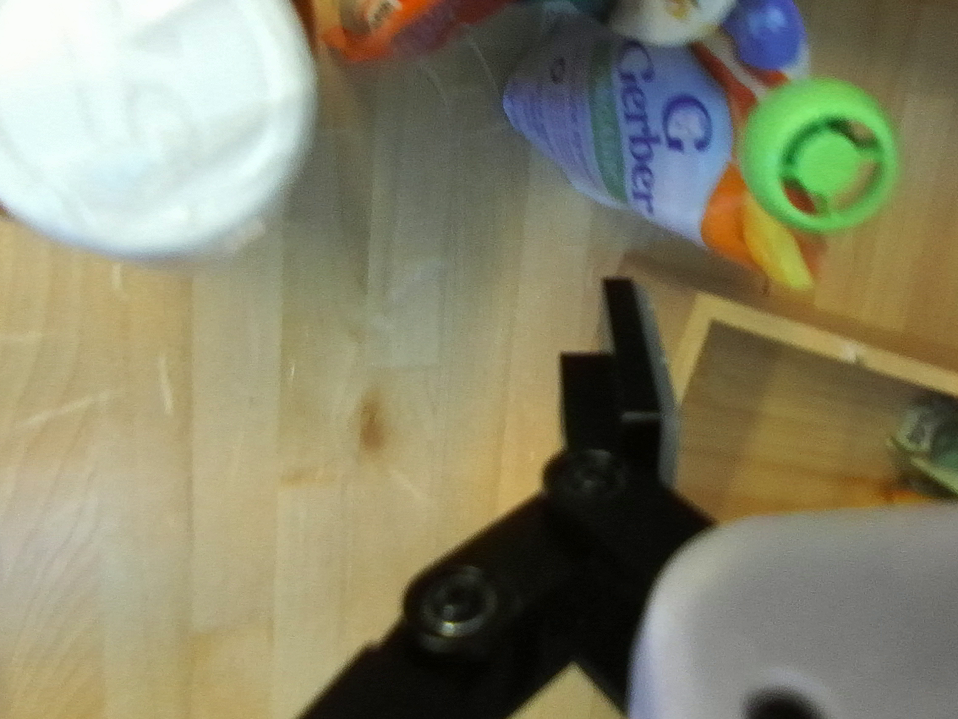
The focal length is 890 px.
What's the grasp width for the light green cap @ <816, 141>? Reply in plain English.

The span of the light green cap @ <816, 141> from edge to edge is 3.3 cm.

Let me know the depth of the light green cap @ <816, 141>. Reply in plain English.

From where the picture was taken, the light green cap @ <816, 141> is about 17.8 cm away.

